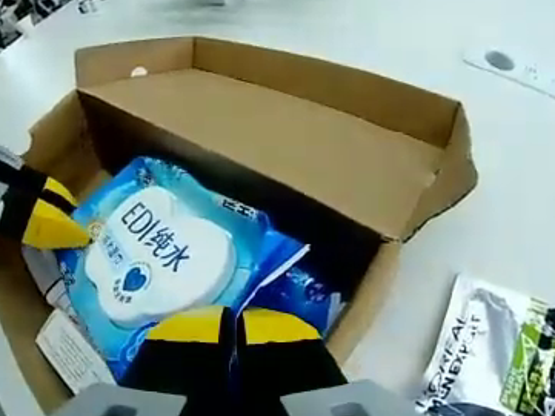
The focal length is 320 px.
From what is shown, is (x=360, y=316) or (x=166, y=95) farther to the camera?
(x=166, y=95)

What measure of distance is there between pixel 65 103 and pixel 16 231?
0.14m

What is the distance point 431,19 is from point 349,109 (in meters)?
0.26

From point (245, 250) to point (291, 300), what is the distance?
34 millimetres

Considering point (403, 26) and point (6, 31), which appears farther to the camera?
point (6, 31)

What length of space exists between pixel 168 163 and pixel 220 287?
0.10m

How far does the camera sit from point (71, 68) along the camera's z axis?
1.647ft

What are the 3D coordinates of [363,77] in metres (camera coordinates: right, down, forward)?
(0.073, -0.104, 0.244)

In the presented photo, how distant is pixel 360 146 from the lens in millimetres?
200

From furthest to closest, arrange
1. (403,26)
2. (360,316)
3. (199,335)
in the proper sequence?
(403,26) > (360,316) > (199,335)

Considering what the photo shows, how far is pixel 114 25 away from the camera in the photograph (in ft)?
1.95

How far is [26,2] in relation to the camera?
10.104 feet

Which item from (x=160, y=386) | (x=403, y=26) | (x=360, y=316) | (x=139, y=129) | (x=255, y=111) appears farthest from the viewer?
(x=403, y=26)

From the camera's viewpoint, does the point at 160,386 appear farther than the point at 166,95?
No

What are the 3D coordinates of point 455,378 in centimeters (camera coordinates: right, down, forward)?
(10.9, 10.4, 15.3)

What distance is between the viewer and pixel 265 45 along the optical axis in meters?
0.39

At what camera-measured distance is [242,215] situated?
0.504ft

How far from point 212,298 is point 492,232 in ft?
0.64

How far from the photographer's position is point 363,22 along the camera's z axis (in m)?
0.38

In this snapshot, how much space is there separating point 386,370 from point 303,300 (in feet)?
0.25

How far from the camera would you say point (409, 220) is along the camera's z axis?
13.2cm

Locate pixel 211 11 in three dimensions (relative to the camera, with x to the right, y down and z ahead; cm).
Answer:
(-11.1, -35.2, 49.5)

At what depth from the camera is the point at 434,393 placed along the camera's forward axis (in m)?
0.15
